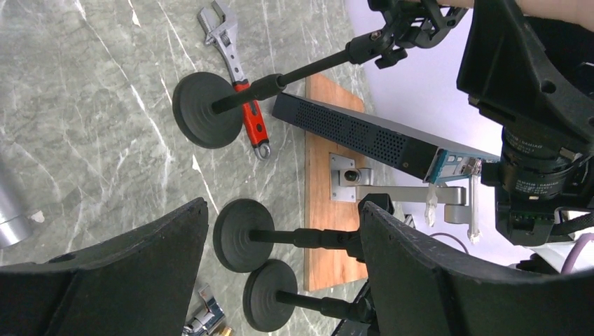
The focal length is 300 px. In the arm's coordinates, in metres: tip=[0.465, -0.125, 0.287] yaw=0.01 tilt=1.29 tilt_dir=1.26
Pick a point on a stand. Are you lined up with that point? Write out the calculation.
Stand: at (202, 110)
Where the gripper would land if it went straight down: (105, 227)
Error right in the image ≈ 0.087 m
Error up in the image ≈ 0.161 m
Image right, in the arm's axes = (cos(yaw), sin(yaw)) = (cos(0.01), sin(0.01)) = (1.000, 0.010)
Image up, in the arm's axes = (-sin(yaw), cos(yaw)) = (-0.010, 1.000)
Move = error right × image right + error up × image up = 0.087 × (1.000, 0.010) + 0.161 × (-0.010, 1.000) = (0.085, 0.162) m
Goal = tip + move = (0.465, -0.125) + (0.085, 0.162) = (0.550, 0.037) m
Distance to move = √(0.085² + 0.162²) = 0.183 m
Lined up (within 0.02 m)? 0.183 ≥ 0.02, so no
